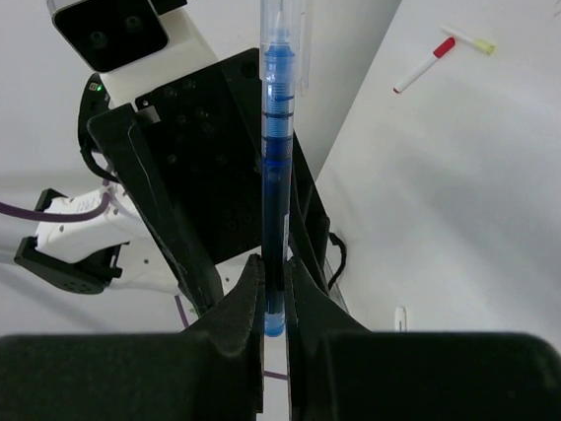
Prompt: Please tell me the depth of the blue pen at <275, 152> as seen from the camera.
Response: 4.8 in

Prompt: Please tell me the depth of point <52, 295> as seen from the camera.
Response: 40.2 in

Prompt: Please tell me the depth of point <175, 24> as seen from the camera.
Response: 7.5 in

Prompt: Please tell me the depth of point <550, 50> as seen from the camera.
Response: 15.1 in

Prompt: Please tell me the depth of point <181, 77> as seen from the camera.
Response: 7.5 in

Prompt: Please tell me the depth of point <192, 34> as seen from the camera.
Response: 7.8 in

